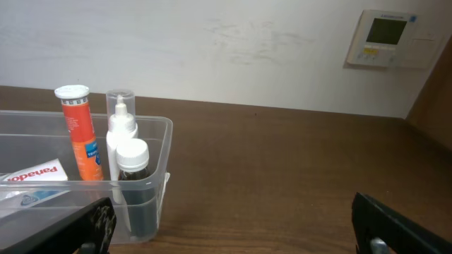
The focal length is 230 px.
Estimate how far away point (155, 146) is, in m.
0.319
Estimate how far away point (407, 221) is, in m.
0.068
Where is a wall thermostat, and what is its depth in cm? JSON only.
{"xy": [386, 27], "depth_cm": 52.7}
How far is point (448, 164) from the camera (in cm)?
46.3
